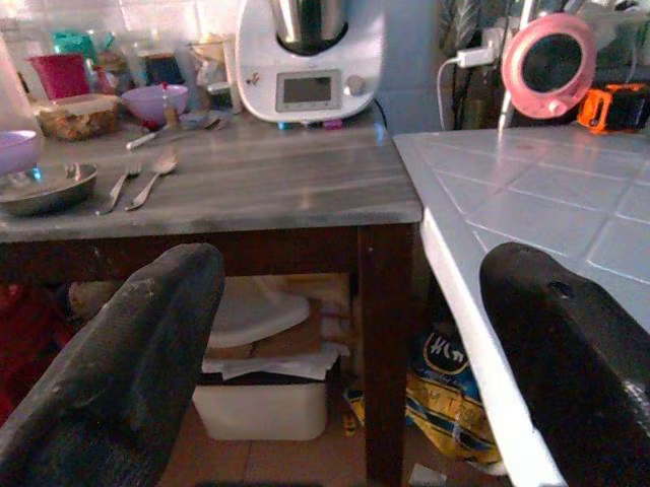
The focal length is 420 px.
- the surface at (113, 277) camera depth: 47.6 cm
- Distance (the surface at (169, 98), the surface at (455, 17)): 58.6 cm
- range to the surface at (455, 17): 78.2 cm
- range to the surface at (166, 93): 85.7 cm
